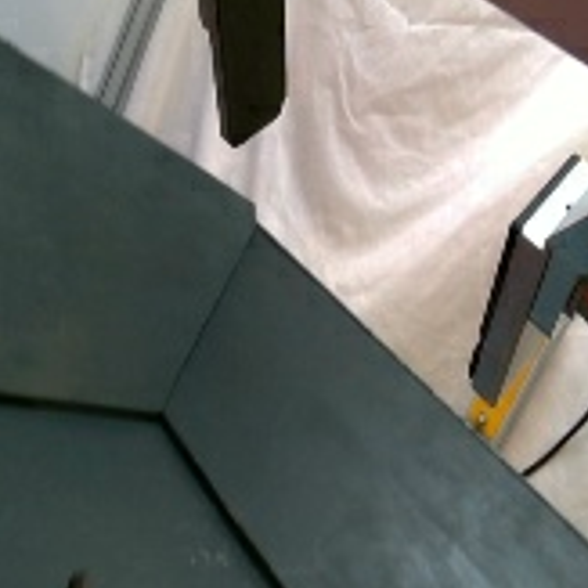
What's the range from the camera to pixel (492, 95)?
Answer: roughly 64.1 cm
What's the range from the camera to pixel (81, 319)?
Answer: roughly 46.8 cm
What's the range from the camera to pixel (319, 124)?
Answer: roughly 77.4 cm
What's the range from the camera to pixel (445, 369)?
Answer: roughly 60.5 cm
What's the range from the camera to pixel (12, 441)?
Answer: roughly 38.7 cm
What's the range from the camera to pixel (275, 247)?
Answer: roughly 65.5 cm
